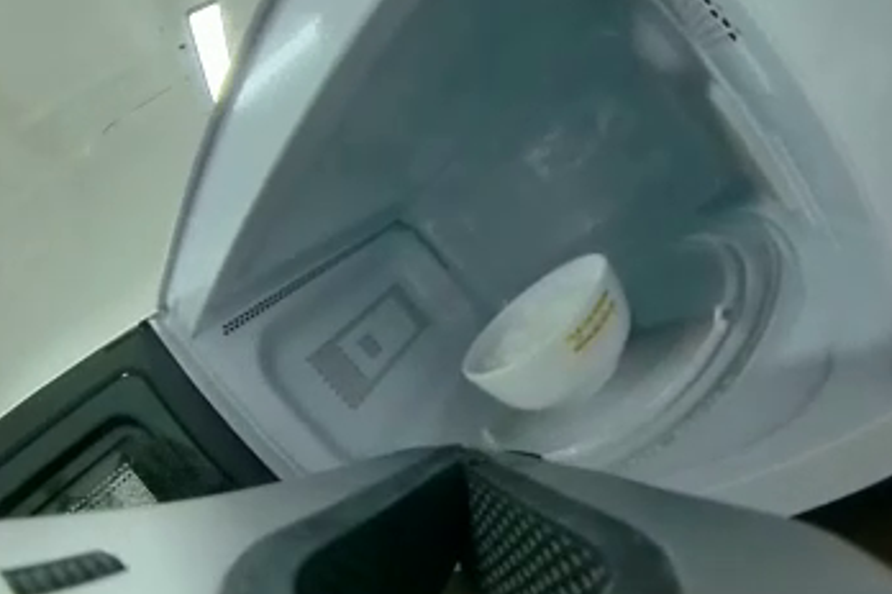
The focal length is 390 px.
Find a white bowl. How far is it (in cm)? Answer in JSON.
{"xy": [552, 346], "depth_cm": 16.7}
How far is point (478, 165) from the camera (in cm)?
36.7
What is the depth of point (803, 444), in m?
0.09
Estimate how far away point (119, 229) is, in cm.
301.4
